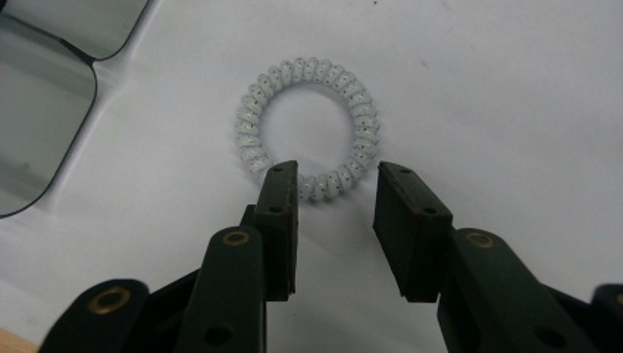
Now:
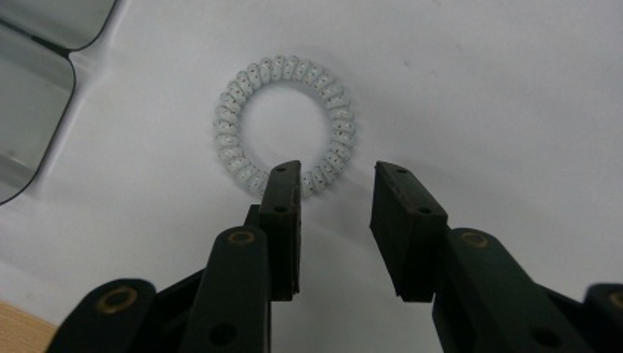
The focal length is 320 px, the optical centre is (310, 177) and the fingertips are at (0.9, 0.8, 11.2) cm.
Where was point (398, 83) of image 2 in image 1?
[417, 81]
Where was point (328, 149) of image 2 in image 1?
[353, 147]
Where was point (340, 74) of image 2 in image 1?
[359, 74]
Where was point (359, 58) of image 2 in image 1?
[377, 59]
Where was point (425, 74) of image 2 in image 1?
[443, 72]
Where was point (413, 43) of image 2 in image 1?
[428, 44]
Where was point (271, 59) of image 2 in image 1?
[291, 61]
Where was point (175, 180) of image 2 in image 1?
[194, 185]
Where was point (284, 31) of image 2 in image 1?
[302, 37]
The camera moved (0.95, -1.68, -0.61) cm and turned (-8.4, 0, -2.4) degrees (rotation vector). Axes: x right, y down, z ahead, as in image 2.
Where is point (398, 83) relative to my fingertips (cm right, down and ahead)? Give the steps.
Match in image 1: (417, 81)
Lens distortion: small
Without the rotation = (417, 81) rotated by (8.4, 0, 2.4) degrees = (428, 32)
Shift in y = 32 - 83 = -51 px
Pixels from centre = 32 - 177 = -145 px
Depth = (focal length * move down - pixels from centre * move ahead) / shift = (320 * (-1.68) - (-145) * (-0.61)) / (-51) = (-537.6 - 88.45) / (-51) = -626.05 / (-51) = 12.3 cm
Right of the camera = (x - centre x) * depth / focal length = (398 - 310) * 12.3 / 320 = 3.4 cm
Down from the camera = (y - centre y) * depth / focal length = (83 - 177) * 12.3 / 320 = -3.6 cm
Offset = (right, down, depth) - fingertips = (3.4, -3.6, 12.3) - (0.9, 0.8, 11.2) = (2.5, -4.4, 1.1) cm
Between the fingers? no
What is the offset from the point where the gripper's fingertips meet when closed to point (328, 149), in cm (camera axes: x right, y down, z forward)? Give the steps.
Match in image 1: (353, 147)
Lens distortion: small
Without the rotation = (353, 147) rotated by (8.4, 0, 2.4) degrees = (356, 101)
Shift in y = 101 - 149 = -48 px
Pixels from centre = 101 - 177 = -76 px
Depth = (focal length * move down - pixels from centre * move ahead) / shift = (320 * (-1.68) - (-76) * (-0.61)) / (-48) = (-537.6 - 46.36) / (-48) = -583.96 / (-48) = 12.2 cm
Right of the camera = (x - centre x) * depth / focal length = (328 - 310) * 12.2 / 320 = 0.7 cm
Down from the camera = (y - centre y) * depth / focal length = (149 - 177) * 12.2 / 320 = -1.1 cm
Offset = (right, down, depth) - fingertips = (0.7, -1.1, 12.2) - (0.9, 0.8, 11.2) = (-0.2, -1.9, 1.0) cm
Between the fingers? maybe
